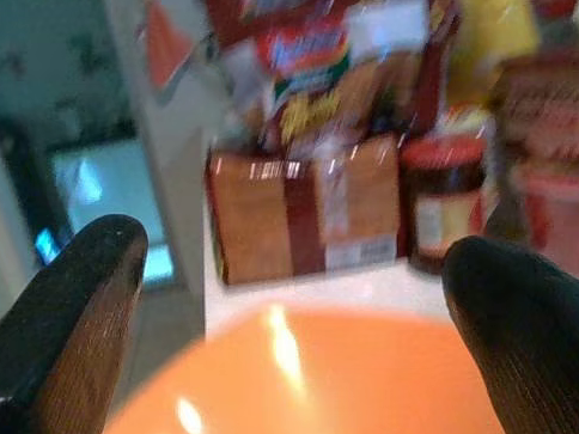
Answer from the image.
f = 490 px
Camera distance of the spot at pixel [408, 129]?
39.9 cm
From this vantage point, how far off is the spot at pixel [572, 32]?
41.5 cm
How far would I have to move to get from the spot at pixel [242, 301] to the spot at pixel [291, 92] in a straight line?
17.6 cm
